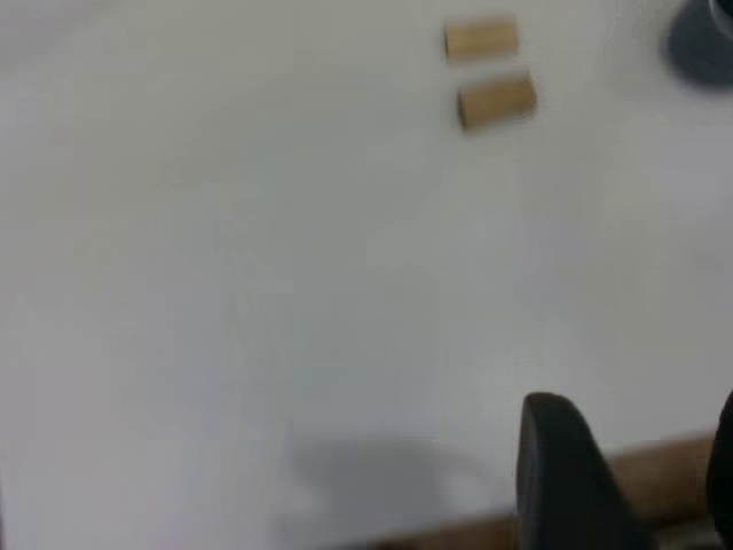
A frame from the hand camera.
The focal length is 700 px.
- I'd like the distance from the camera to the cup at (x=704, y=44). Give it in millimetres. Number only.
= 606
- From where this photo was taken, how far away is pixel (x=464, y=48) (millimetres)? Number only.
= 635
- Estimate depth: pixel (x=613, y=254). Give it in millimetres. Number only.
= 588
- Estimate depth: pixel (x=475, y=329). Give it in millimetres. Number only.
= 582
